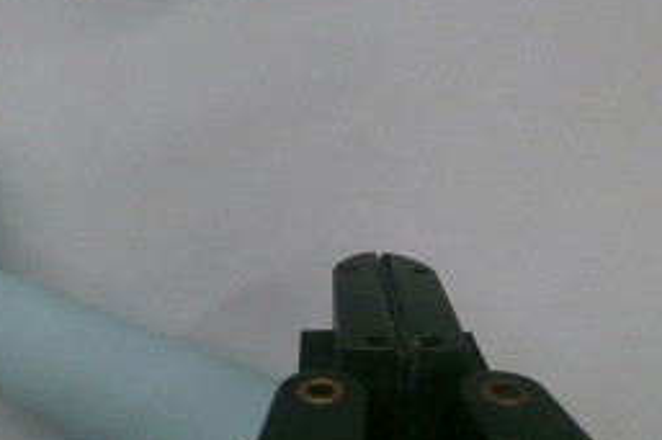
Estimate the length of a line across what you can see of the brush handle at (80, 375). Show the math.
Physical size ≈ 2.4 cm
Edge pixels: (58, 429), (105, 314)
Apparent size = sqrt((105 - 58)^2 + (429 - 314)^2) = 124 px
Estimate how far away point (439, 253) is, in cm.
13.5
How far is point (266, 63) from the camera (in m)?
0.162
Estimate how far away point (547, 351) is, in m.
0.124
